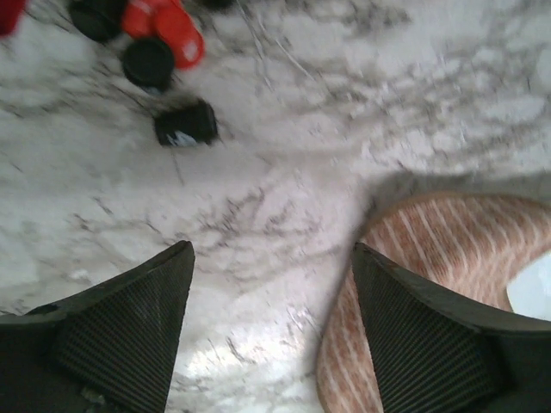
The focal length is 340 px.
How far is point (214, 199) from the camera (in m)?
0.276
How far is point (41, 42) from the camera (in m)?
0.252
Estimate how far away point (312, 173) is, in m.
0.292
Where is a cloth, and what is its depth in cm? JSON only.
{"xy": [431, 258], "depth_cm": 24.4}
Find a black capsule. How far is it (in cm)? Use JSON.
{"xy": [185, 124], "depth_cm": 24.4}
